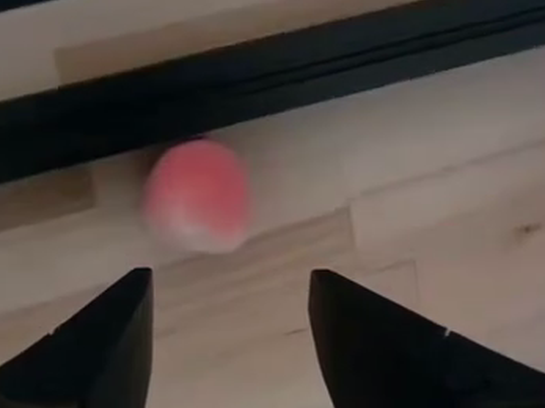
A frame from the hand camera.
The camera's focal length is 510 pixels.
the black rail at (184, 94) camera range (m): 0.13
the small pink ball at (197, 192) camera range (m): 0.12
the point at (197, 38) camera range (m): 0.14
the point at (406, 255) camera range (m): 0.18
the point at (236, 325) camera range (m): 0.16
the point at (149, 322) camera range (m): 0.09
